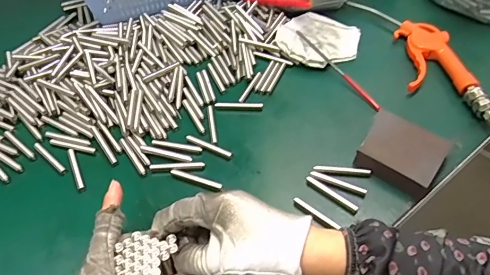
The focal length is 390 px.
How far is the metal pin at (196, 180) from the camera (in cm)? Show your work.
Edges: (170, 171), (222, 188)
Actual size ≈ 5.7 cm
Size in the image = √((222 − 170)² + (188 − 171)²) = 55 px
Distance from the camera = focal length × actual size ÷ size in the image = 390 × 5.7 ÷ 55 = 40.4 cm
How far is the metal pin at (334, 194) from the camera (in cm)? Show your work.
Edges: (305, 177), (357, 211)
Actual size ≈ 6.2 cm
Size in the image = √((357 − 305)² + (211 − 177)²) = 62 px
Distance from the camera = focal length × actual size ÷ size in the image = 390 × 6.2 ÷ 62 = 39.0 cm
